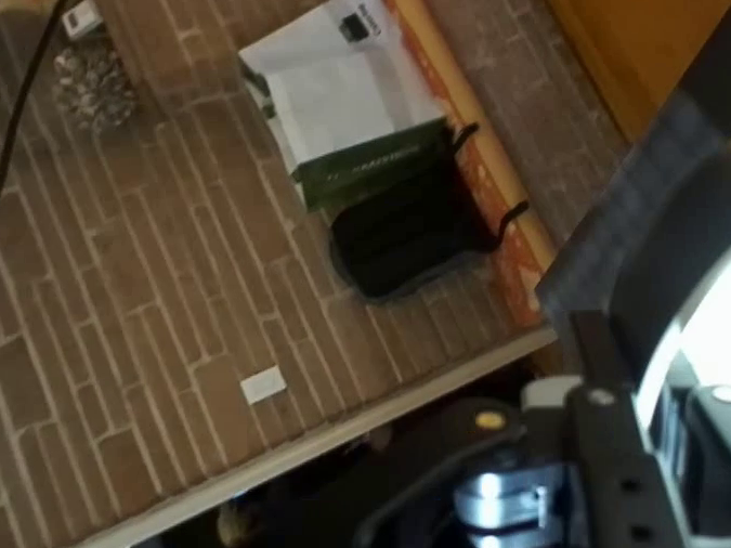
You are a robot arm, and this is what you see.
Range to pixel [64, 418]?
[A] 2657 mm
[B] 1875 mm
[A] 2657 mm
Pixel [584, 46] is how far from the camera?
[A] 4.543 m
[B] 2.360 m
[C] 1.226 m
[B] 2.360 m
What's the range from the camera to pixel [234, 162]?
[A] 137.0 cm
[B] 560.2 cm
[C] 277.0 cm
[C] 277.0 cm
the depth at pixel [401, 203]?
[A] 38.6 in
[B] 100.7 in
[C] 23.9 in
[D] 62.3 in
[B] 100.7 in
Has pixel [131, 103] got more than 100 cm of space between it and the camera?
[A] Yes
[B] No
[A] Yes
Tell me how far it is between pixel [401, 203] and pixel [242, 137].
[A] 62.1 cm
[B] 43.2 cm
[A] 62.1 cm
